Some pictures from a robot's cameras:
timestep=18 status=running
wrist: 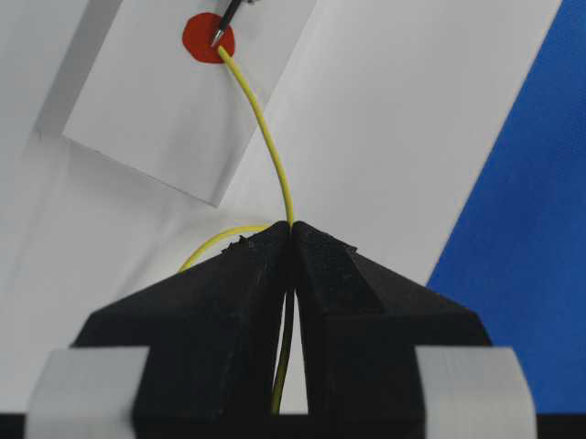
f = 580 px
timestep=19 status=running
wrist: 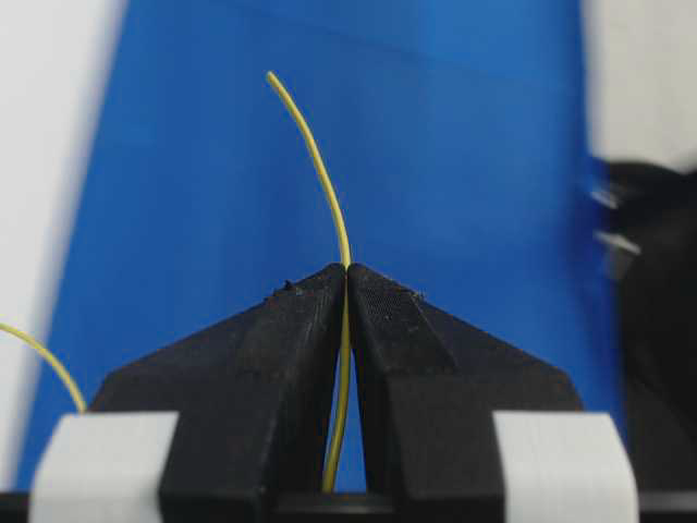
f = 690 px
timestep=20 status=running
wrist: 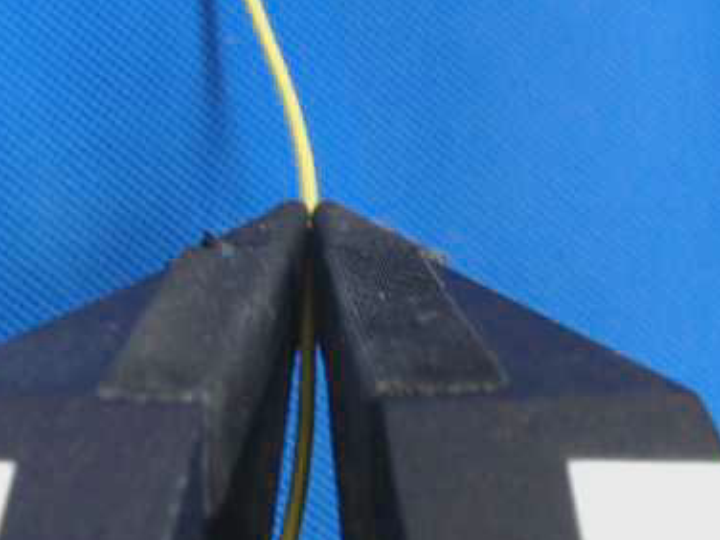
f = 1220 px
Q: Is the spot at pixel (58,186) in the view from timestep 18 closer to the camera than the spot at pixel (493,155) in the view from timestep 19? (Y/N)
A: Y.
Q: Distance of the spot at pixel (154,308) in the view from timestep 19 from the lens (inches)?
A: 12.4 in.
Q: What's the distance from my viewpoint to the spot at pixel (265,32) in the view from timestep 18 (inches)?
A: 7.4 in.
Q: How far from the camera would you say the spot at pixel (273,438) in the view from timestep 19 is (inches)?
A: 2.7 in.
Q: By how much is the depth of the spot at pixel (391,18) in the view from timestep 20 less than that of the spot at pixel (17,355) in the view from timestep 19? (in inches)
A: 3.5 in.
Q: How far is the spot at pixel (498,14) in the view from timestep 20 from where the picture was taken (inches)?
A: 7.6 in.
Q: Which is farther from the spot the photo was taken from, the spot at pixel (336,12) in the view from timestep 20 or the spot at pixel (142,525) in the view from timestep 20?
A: The spot at pixel (336,12) in the view from timestep 20.
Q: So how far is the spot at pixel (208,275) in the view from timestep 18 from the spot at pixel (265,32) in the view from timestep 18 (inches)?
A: 4.5 in.
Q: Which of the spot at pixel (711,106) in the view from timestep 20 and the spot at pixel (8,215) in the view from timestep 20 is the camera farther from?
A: The spot at pixel (711,106) in the view from timestep 20.
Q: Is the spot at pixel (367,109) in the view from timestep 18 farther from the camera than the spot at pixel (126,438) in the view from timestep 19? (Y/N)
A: Y.
